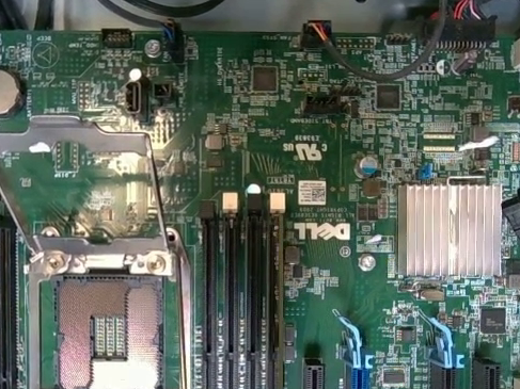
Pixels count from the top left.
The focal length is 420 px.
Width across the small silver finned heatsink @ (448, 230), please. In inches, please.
Best guess: 2 in.
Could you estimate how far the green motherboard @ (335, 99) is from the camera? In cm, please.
I'd estimate 19 cm.
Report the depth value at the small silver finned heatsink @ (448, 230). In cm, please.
Looks like 19 cm.
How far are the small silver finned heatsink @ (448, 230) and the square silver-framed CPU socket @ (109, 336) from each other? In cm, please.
I get 17 cm.
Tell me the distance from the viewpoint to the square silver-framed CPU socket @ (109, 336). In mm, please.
199 mm.
